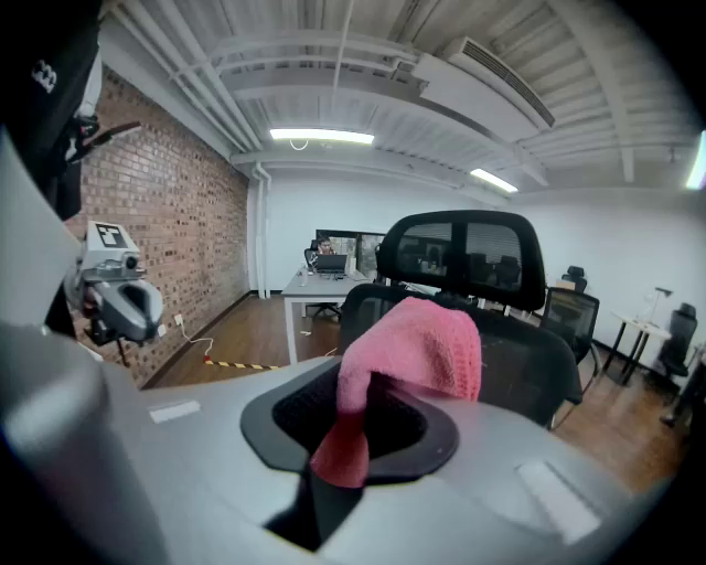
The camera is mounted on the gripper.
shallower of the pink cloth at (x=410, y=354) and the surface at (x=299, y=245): the pink cloth at (x=410, y=354)
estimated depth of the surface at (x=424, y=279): 323 millimeters
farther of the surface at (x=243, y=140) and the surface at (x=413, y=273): the surface at (x=243, y=140)
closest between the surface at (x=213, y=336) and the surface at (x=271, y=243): the surface at (x=213, y=336)
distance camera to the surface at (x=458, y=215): 254 millimeters
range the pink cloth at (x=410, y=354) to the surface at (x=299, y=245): 3205 millimeters
